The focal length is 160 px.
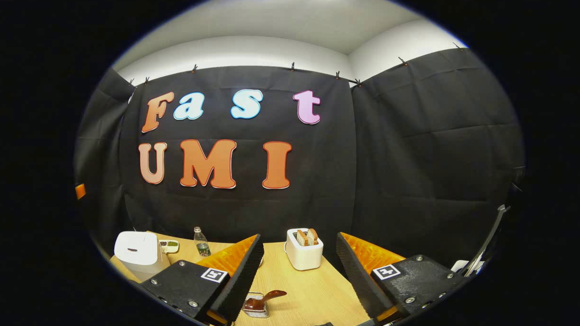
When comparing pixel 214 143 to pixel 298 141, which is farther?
pixel 298 141

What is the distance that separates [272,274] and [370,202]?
71.9cm

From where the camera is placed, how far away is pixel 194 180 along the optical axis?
772 mm

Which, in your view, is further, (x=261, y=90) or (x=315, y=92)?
(x=315, y=92)

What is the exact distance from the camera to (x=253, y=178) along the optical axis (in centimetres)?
86.0

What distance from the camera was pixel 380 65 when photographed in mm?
1049

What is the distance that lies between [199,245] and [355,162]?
1071 millimetres

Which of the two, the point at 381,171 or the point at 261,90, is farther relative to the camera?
the point at 261,90

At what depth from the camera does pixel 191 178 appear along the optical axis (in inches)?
30.18

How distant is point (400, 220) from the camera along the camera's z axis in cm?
59.6

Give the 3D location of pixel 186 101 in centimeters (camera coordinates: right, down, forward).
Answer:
(-69.6, -47.2, 76.8)

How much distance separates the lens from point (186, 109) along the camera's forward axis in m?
0.77

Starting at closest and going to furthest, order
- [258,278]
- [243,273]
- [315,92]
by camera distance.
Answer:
[243,273]
[258,278]
[315,92]

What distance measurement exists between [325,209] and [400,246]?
0.56m

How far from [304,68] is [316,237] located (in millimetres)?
1445

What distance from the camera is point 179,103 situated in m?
0.75

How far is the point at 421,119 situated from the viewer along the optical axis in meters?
0.54

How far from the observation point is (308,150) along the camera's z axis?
94.7 cm

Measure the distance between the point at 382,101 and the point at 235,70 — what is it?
104.2cm

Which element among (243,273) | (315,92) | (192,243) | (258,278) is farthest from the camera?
(315,92)

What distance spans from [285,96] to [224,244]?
1114 millimetres

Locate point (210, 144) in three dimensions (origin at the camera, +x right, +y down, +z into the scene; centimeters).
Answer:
(-46.6, -12.5, 80.2)

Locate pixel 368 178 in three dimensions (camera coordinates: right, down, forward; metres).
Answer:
(0.493, 0.106, 0.866)
